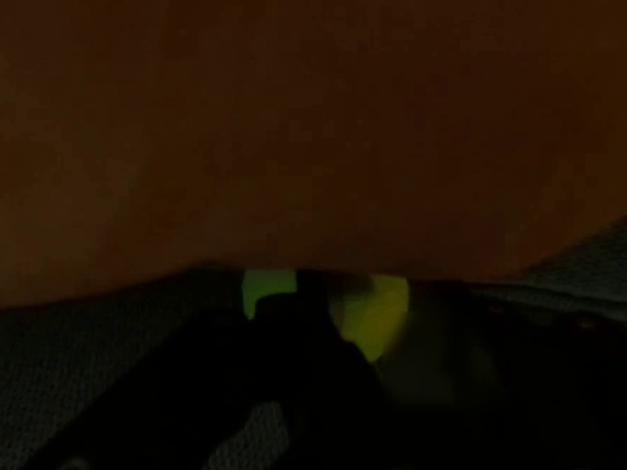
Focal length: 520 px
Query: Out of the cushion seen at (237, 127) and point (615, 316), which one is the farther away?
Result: Point (615, 316)
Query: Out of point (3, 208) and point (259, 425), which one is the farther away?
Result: Point (259, 425)
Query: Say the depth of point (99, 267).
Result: About 88 mm
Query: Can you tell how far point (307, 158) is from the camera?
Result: About 72 mm
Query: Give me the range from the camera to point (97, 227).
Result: About 77 mm
